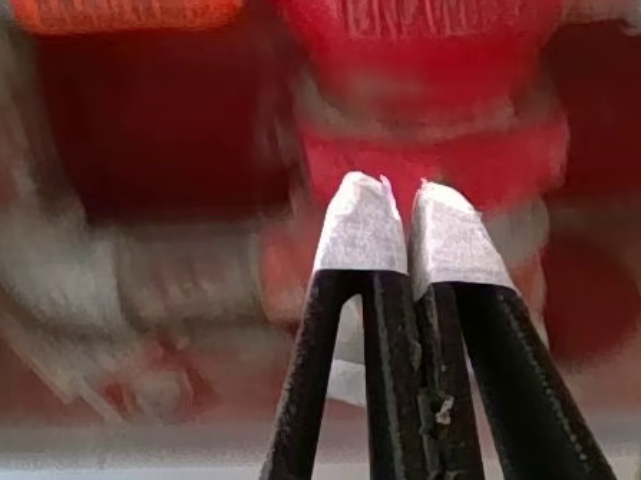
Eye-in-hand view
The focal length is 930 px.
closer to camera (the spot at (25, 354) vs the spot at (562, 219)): The spot at (25, 354).
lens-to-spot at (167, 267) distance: 0.361 m.
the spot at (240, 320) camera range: 0.366 m.
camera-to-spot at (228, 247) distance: 0.360 m.
